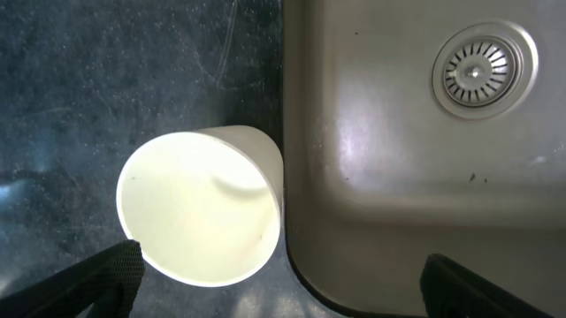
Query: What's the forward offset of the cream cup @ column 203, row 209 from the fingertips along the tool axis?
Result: Roughly 7.1 centimeters
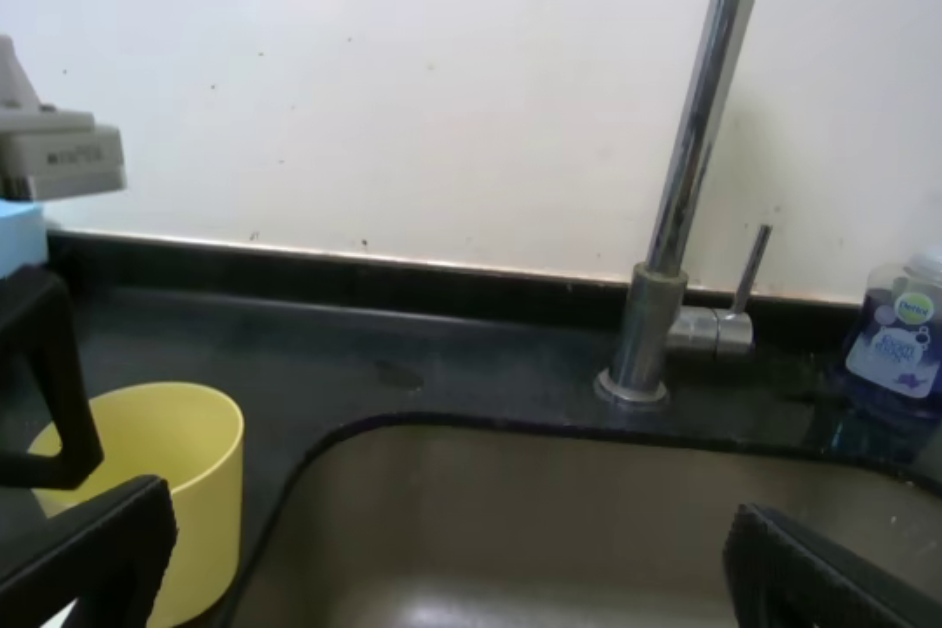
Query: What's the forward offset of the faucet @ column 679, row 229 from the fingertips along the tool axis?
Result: Roughly 28.9 centimeters
